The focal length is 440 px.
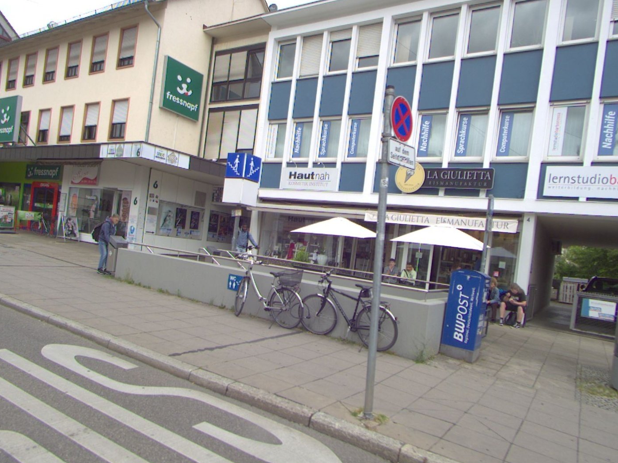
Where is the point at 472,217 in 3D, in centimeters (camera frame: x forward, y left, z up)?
(1264, -465, 36)

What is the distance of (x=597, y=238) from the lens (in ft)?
55.2

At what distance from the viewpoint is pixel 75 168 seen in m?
19.3

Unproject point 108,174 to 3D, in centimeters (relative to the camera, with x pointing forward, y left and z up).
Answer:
(1807, 841, 229)

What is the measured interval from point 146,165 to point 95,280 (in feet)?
25.2

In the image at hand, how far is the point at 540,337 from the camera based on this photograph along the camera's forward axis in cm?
1082

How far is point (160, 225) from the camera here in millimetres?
17868

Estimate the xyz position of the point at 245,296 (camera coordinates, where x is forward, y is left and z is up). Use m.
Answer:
(7.69, 1.14, -1.12)

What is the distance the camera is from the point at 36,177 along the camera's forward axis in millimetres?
21511

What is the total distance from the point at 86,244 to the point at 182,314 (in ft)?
40.3

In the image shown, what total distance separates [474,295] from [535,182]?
694 cm

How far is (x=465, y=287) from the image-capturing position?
711 centimetres

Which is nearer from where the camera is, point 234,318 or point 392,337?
point 392,337

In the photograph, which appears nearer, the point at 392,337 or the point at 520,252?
the point at 392,337

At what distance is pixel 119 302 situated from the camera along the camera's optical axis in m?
7.77

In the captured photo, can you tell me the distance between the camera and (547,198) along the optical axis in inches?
487

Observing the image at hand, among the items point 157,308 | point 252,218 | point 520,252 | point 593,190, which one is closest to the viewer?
point 157,308

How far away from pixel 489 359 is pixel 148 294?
6715 mm

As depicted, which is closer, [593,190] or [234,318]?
[234,318]

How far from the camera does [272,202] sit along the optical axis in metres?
17.6

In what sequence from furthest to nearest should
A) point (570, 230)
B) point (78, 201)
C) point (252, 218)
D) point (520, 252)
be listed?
point (78, 201) → point (252, 218) → point (570, 230) → point (520, 252)

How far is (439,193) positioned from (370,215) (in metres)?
2.21

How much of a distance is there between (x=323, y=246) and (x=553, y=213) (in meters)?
7.79
